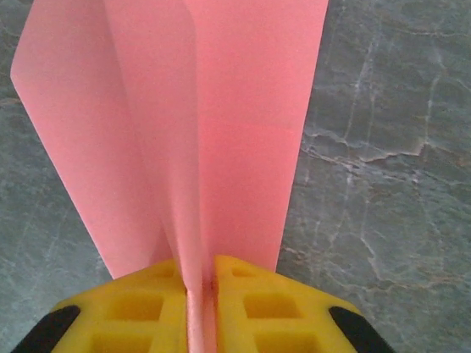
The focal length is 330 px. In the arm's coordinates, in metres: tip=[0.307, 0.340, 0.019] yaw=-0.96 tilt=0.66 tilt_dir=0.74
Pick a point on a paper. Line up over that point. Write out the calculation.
Paper: at (163, 68)
Where the gripper would land: (204, 271)
Gap right in the image: about -0.012 m
Gap up in the image: about 0.061 m
Image right, in the arm's axes = (cos(yaw), sin(yaw)) = (cos(-0.96), sin(-0.96)) = (0.574, -0.819)
Image up, in the arm's axes = (-sin(yaw), cos(yaw)) = (0.819, 0.574)
Move = gap right * image right + gap up * image up = -0.012 * (0.574, -0.819) + 0.061 * (0.819, 0.574) = (0.043, 0.045) m
New position = tip + move = (0.307, 0.340) + (0.043, 0.045) = (0.350, 0.385) m
Length of the move = sqrt(0.043^2 + 0.045^2) = 0.062 m
Lined up before moving (within 0.02 m)? 0.062 >= 0.02, so no
